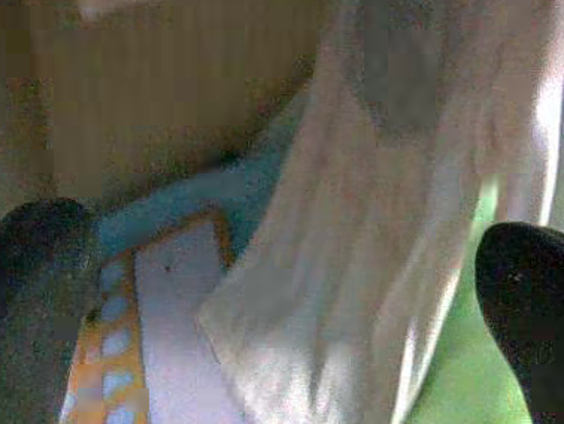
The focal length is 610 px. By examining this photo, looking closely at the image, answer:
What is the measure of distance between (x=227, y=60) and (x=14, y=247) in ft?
1.634

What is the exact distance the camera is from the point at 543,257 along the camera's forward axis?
8.8 centimetres

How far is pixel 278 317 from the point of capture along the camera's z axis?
469mm

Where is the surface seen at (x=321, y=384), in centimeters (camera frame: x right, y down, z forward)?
(2.8, 12.2, 43.7)

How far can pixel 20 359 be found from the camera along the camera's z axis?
0.069 m

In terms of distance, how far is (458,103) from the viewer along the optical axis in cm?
30.7

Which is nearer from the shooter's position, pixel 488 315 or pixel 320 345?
pixel 488 315

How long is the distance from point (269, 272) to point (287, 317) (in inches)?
1.49

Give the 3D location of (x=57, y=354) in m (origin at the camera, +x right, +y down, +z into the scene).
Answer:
(-0.031, 0.020, 0.084)

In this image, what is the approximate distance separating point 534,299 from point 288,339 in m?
0.380

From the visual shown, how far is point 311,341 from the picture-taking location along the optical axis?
1.471 ft

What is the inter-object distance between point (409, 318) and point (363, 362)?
6.6 cm

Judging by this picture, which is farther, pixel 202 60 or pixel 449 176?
pixel 202 60

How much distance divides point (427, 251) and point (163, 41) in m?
0.314

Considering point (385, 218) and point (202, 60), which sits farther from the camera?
point (202, 60)

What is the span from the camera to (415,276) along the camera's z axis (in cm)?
35.1

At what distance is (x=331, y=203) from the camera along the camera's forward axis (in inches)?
16.36

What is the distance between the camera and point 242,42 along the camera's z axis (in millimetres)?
547

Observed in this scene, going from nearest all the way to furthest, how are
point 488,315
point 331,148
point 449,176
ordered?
point 488,315 < point 449,176 < point 331,148

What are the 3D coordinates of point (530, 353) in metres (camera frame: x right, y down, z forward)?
(0.036, 0.021, 0.091)

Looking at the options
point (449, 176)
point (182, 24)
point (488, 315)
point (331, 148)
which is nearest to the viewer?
point (488, 315)

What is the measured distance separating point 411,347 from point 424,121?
0.427 feet

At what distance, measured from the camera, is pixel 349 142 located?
39.3cm
